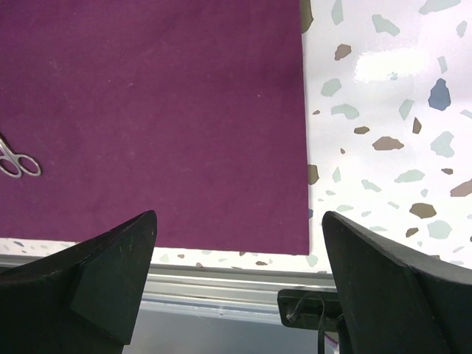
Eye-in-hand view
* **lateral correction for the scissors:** Left.
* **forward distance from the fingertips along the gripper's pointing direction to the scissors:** 13 cm.
